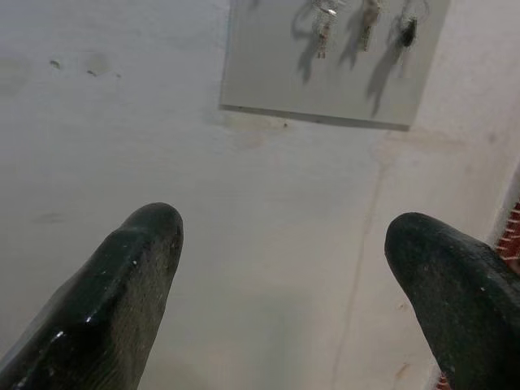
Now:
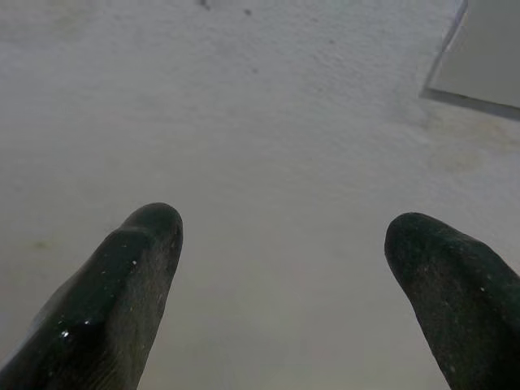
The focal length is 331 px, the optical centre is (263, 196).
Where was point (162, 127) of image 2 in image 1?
[113, 132]
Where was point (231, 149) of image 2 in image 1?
[158, 142]
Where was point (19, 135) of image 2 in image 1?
[17, 146]
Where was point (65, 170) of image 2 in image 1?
[49, 167]
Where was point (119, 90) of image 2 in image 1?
[85, 112]
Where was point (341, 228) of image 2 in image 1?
[233, 187]
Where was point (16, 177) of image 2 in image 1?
[13, 176]
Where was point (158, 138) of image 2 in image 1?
[111, 140]
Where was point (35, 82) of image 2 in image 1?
[30, 111]
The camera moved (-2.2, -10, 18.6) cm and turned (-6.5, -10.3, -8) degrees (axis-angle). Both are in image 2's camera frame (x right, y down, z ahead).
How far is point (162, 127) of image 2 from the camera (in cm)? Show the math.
Same point in image 1: (113, 132)
Lens distortion: small
With the camera's turn undone = (113, 132) rotated by (6.5, 10.3, 8) degrees = (189, 81)
Parallax in y = 81 - 127 = -46 px
Pixels from centre = 81 - 196 = -115 px
Depth = (focal length × move down - pixels from centre × move ahead) / parallax = (331 × (-10) - (-115) × 18.6) / (-46) = (-3310 - (-2139)) / (-46) = -1171 / (-46) = 25.5 cm
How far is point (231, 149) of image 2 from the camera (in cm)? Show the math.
Same point in image 1: (158, 142)
Lens distortion: small
With the camera's turn undone = (158, 142) rotated by (6.5, 10.3, 8) degrees = (229, 95)
Parallax in y = 95 - 149 = -54 px
Pixels from centre = 95 - 196 = -101 px
Depth = (focal length × move down - pixels from centre × move ahead) / parallax = (331 × (-10) - (-101) × 18.6) / (-54) = (-3310 - (-1878.6)) / (-54) = -1431.4 / (-54) = 26.5 cm
